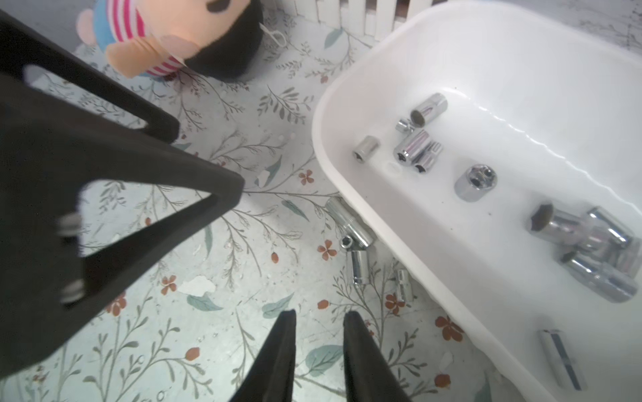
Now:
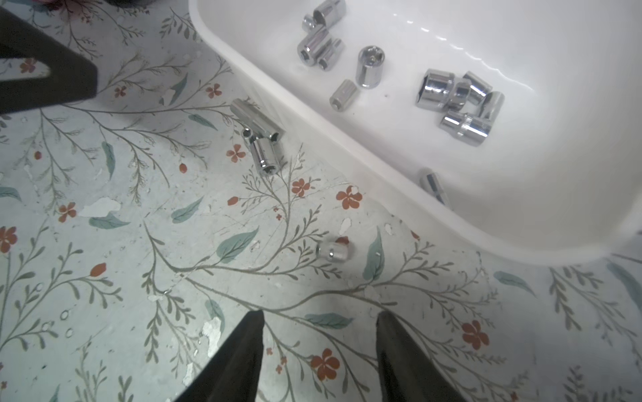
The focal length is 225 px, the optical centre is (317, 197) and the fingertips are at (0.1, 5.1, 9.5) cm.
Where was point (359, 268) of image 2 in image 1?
out of view
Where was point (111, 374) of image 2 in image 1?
out of view
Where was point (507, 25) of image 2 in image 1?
out of view
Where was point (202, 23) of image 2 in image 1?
[321, 146]
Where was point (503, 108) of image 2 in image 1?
out of view
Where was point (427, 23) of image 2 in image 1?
[540, 134]
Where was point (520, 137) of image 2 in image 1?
out of view
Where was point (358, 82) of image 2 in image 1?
[457, 191]
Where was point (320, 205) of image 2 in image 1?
[417, 329]
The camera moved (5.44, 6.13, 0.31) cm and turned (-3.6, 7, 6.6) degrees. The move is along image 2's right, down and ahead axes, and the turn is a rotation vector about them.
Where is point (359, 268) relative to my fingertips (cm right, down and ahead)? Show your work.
In image 1: out of view, so can't triangulate
Estimated depth ≈ 14.8 cm
Right of the camera ≈ 2.8 cm
Down from the camera ≈ 4.4 cm
Offset = (right, down, depth) − fingertips = (2.8, 4.4, 14.8) − (0.1, 5.1, 9.5) = (2.7, -0.7, 5.3) cm
Is that point where the fingertips would close? no
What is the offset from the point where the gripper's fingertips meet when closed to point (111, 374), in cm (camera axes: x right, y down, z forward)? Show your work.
In image 1: out of view, so can't triangulate
Estimated depth ≈ 13.8 cm
Right of the camera ≈ -12.7 cm
Down from the camera ≈ 10.2 cm
Offset = (right, down, depth) − fingertips = (-12.7, 10.2, 13.8) − (0.1, 5.1, 9.5) = (-12.8, 5.1, 4.3) cm
Is that point where the fingertips would close? no
